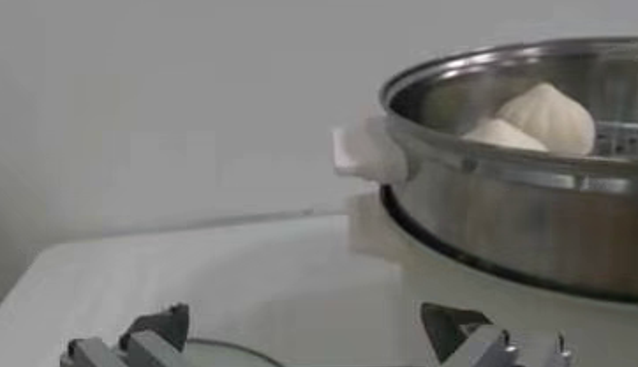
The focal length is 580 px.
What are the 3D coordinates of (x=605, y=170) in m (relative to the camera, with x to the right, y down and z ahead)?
(0.126, -0.006, 0.264)

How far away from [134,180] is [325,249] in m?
0.252

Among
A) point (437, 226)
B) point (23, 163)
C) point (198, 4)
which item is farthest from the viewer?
point (23, 163)

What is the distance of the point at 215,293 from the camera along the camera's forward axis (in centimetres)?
58.8

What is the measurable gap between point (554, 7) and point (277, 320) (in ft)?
1.494

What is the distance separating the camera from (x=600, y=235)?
0.276 m

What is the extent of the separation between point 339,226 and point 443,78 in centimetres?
27.7

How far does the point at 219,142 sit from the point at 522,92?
0.353 meters

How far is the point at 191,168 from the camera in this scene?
0.704 meters

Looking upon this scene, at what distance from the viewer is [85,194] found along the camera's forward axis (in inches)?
27.86

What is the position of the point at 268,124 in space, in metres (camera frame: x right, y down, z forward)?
(-0.061, -0.070, 0.689)

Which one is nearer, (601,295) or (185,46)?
(601,295)

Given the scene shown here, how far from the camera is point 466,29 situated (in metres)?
0.661

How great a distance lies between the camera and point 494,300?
0.320 meters

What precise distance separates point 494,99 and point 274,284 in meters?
0.281

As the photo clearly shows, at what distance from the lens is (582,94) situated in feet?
1.626

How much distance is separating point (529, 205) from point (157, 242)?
20.21 inches

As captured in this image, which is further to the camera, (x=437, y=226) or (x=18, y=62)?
(x=18, y=62)

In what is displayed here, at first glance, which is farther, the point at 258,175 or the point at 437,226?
the point at 258,175

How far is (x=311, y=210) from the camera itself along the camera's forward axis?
2.416 feet

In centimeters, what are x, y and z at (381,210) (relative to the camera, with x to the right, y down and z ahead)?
(4.2, 1.8, 40.0)

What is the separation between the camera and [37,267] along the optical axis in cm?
66.3

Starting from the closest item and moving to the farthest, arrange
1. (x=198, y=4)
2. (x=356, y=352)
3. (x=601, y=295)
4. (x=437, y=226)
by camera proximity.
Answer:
1. (x=601, y=295)
2. (x=437, y=226)
3. (x=356, y=352)
4. (x=198, y=4)
